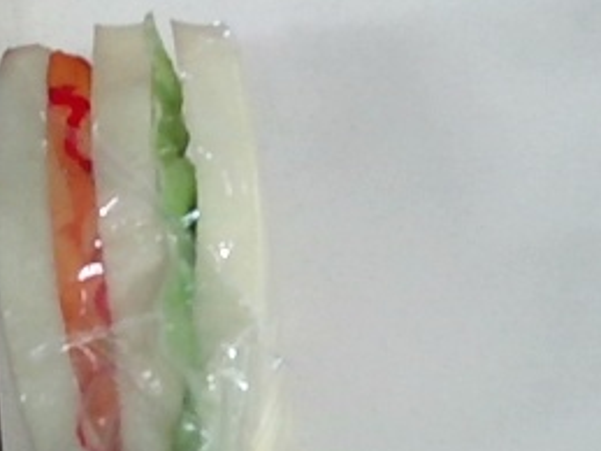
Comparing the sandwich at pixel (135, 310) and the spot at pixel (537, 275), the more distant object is the spot at pixel (537, 275).
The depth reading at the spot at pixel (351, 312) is 12 in.
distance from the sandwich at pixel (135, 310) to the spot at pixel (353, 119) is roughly 6 in
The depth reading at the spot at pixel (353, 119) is 11 in.
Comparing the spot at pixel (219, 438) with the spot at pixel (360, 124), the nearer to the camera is the spot at pixel (219, 438).
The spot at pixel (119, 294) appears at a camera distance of 5 in.
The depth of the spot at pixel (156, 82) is 6 in.
